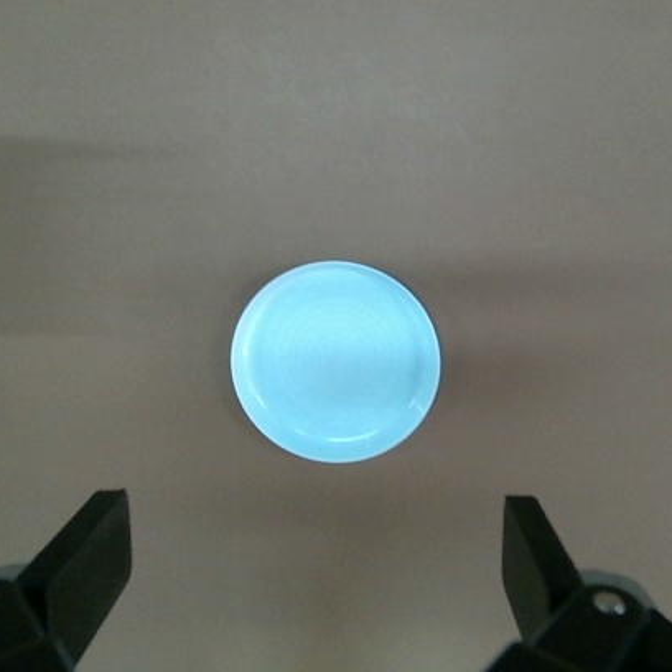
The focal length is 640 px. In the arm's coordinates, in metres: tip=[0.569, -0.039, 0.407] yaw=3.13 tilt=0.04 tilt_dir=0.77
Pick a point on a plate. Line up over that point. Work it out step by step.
Plate: at (336, 354)
Where the gripper would land: (361, 281)
Gap right in the image ≈ -0.023 m
Gap up in the image ≈ -0.068 m
Image right, in the arm's axes = (cos(yaw), sin(yaw)) = (cos(3.13), sin(3.13)) = (-1.000, 0.012)
Image up, in the arm's axes = (-sin(yaw), cos(yaw)) = (-0.012, -1.000)
Move = gap right × image right + gap up × image up = -0.023 × (-1.000, 0.012) + (-0.068) × (-0.012, -1.000) = (0.024, 0.068) m
Goal = tip + move = (0.569, -0.039) + (0.024, 0.068) = (0.593, 0.029) m
Length of the move = √(0.024² + 0.068²) = 0.072 m
Lined up to begin with (within 0.02 m)? 0.072 ≥ 0.02, so no
